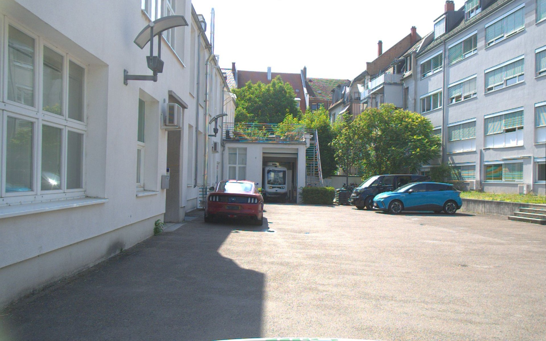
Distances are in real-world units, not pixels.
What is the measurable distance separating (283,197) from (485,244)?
22137mm

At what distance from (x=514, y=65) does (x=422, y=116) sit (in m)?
13.2

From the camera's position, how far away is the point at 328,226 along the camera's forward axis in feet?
49.7

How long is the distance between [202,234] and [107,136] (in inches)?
185

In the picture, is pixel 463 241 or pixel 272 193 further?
pixel 272 193

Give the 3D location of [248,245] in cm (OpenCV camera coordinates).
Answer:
(-64, 167, 1028)

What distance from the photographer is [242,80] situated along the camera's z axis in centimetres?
7789

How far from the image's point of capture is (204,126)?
22.8m

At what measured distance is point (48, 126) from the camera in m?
6.30

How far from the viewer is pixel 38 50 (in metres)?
5.91

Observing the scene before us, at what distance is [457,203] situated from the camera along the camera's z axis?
22.4m

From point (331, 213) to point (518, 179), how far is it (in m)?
14.9

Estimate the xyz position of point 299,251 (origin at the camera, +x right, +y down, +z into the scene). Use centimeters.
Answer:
(46, 168, 970)

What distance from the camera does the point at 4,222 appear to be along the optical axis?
15.3 ft

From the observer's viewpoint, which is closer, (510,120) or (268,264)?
(268,264)

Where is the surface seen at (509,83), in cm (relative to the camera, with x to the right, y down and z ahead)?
(1679, -579, 3330)

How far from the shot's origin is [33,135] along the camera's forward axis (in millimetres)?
6374

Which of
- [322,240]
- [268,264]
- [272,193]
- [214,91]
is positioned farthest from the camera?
[272,193]

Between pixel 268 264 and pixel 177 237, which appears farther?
pixel 177 237

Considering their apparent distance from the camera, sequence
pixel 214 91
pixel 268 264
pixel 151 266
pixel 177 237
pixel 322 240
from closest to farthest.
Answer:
pixel 151 266, pixel 268 264, pixel 177 237, pixel 322 240, pixel 214 91

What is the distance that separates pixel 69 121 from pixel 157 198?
431 cm

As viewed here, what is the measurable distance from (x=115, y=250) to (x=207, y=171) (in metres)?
14.2

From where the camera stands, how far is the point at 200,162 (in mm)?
22413
